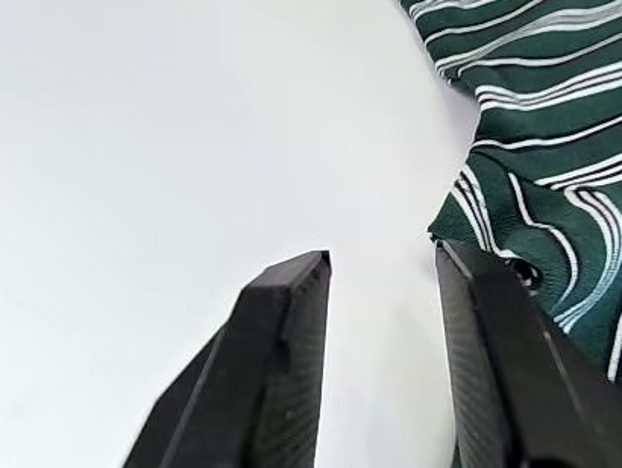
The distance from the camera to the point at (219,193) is 7 inches.
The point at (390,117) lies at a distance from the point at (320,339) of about 5 inches.
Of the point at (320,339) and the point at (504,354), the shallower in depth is the point at (504,354).
